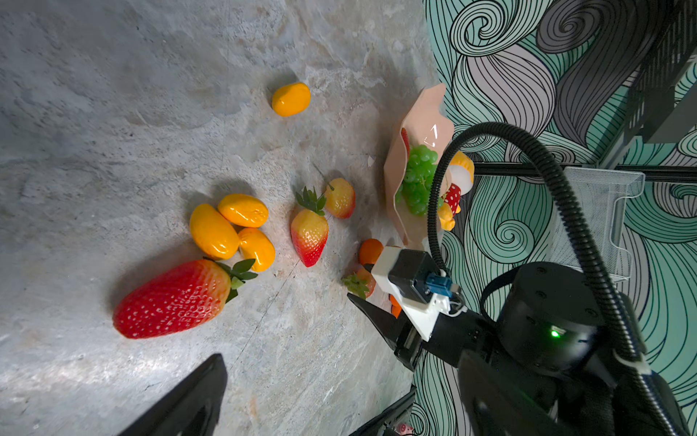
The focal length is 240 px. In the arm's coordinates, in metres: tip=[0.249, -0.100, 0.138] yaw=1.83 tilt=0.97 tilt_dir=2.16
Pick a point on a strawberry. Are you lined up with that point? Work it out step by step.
Strawberry: pixel (308, 226)
Spot straight below the gripper: (206, 292)
Gap right in the picture ≈ 0.098 m
Gap up in the picture ≈ 0.022 m
Picture right, in the arm's axes = (cos(yaw), sin(yaw)) = (cos(1.83), sin(1.83)) = (-0.256, 0.967)
Picture up, in the arm's axes = (-sin(yaw), cos(yaw)) = (-0.967, -0.256)
Move = gap right × picture right + gap up × picture up = 0.098 × (-0.256, 0.967) + 0.022 × (-0.967, -0.256) = (-0.046, 0.089) m
New position = tip + move = (0.249, -0.100) + (-0.046, 0.089) = (0.203, -0.011) m
Length of the move = √((-0.046)² + 0.089²) = 0.100 m
Lined up (within 0.02 m)? 0.100 ≥ 0.02, so no
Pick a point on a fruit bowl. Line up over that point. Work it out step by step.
Fruit bowl: pixel (429, 129)
Spot straight below the gripper: (206, 292)
Gap right in the picture ≈ 0.400 m
Gap up in the picture ≈ 0.138 m
Picture right, in the arm's axes = (cos(yaw), sin(yaw)) = (cos(1.83), sin(1.83)) = (-0.256, 0.967)
Picture up, in the arm's axes = (-sin(yaw), cos(yaw)) = (-0.967, -0.256)
Move = gap right × picture right + gap up × picture up = 0.400 × (-0.256, 0.967) + 0.138 × (-0.967, -0.256) = (-0.236, 0.351) m
New position = tip + move = (0.249, -0.100) + (-0.236, 0.351) = (0.013, 0.251) m
Length of the move = √((-0.236)² + 0.351²) = 0.423 m
Lined up to begin with (within 0.02 m)? 0.423 ≥ 0.02, so no
